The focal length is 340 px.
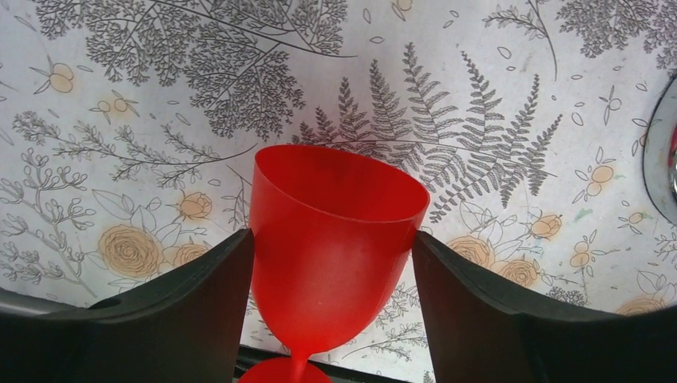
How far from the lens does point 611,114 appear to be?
19.1 centimetres

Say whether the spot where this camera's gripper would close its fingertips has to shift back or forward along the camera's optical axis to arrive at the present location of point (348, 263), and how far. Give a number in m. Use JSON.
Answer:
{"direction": "back", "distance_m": 0.022}

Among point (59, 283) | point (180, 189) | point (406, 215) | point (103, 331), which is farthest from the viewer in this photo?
point (59, 283)

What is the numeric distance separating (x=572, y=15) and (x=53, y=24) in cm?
25.9

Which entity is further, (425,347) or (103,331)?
(425,347)

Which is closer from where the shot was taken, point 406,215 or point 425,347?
point 406,215

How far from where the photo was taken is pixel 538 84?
0.604 ft

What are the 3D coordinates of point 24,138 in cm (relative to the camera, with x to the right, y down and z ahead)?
(-17.5, -3.1, 18.8)

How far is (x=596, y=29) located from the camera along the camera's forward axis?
0.174 metres

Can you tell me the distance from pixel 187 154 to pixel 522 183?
0.198m

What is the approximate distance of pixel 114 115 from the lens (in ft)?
0.606

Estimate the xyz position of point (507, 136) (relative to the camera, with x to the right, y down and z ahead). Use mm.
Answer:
(95, -34, 195)

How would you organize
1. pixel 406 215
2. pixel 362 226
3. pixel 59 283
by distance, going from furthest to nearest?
pixel 59 283, pixel 406 215, pixel 362 226

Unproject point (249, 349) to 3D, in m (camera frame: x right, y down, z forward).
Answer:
(-0.067, 0.114, 0.251)

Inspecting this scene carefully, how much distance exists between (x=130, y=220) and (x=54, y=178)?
0.047m

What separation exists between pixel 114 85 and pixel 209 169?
0.064m

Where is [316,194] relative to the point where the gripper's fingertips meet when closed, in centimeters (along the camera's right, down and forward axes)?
(-1.1, -1.9, 4.2)

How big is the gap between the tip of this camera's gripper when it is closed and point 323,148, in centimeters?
5.8

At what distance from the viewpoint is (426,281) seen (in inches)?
5.00

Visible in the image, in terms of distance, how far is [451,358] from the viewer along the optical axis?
100 mm

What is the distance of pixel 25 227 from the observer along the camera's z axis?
20.9cm

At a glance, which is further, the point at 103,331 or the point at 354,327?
the point at 354,327

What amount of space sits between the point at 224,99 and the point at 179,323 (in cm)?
13.5

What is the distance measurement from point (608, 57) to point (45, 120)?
11.99 inches

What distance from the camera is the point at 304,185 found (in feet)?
0.614

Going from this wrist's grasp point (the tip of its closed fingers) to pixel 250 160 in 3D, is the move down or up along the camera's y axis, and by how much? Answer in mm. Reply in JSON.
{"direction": "up", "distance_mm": 38}

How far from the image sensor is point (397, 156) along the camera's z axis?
19.8 centimetres
